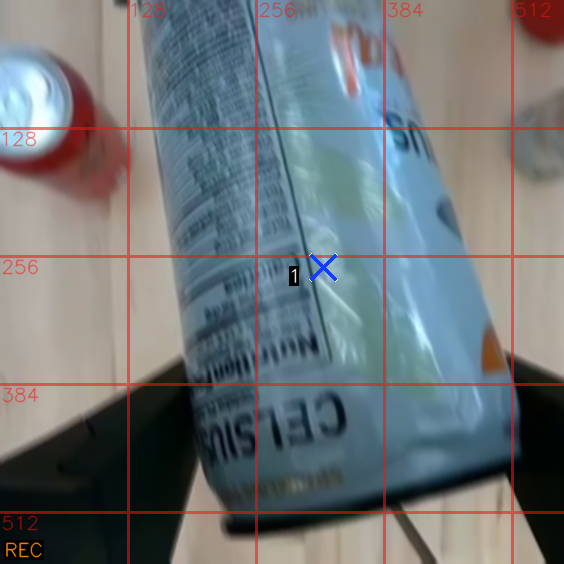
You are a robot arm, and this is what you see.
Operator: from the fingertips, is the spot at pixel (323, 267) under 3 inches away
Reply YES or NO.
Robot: YES
